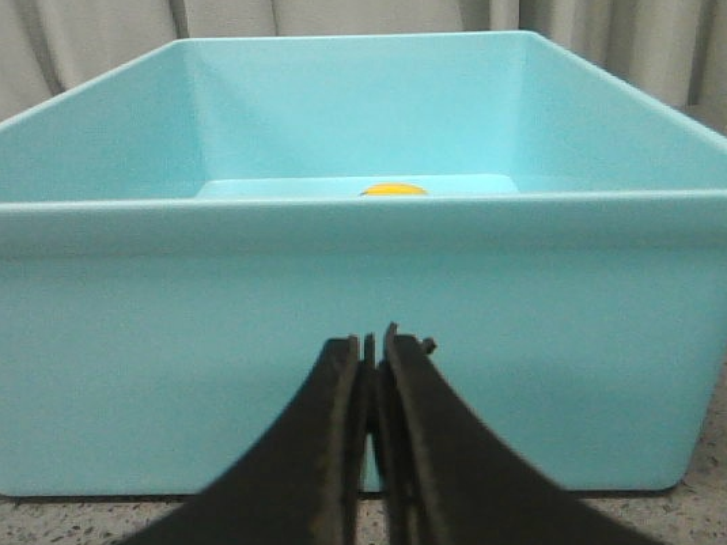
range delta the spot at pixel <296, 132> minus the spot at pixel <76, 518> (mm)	250
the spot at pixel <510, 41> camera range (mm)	431
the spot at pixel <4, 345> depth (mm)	184
